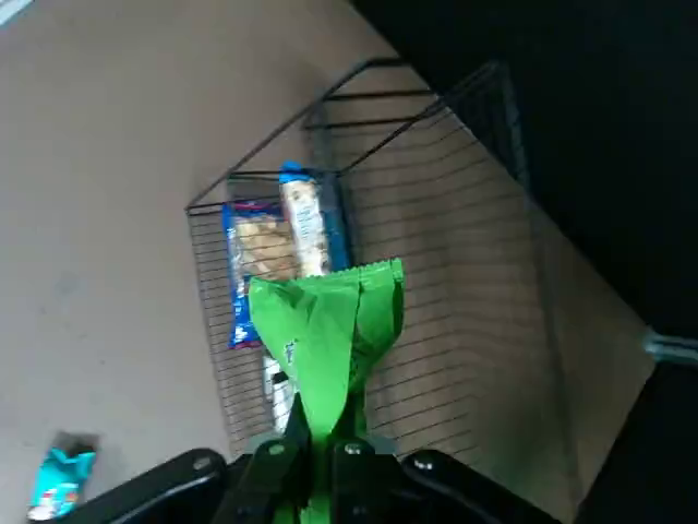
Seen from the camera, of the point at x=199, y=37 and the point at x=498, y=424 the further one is the point at x=498, y=424.
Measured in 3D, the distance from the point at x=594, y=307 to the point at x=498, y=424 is 0.305 m.
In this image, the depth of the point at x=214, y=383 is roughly 0.587 m.
